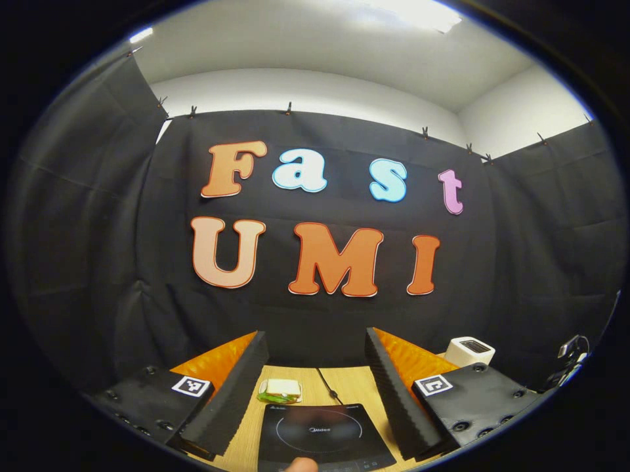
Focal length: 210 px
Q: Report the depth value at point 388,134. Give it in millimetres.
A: ~958 mm
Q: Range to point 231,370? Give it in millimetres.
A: ~85 mm
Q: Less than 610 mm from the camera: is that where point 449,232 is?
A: no
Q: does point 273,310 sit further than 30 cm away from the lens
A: yes
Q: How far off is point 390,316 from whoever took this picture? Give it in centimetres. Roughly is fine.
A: ~80 cm
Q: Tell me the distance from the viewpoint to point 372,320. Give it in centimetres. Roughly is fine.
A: ~79 cm
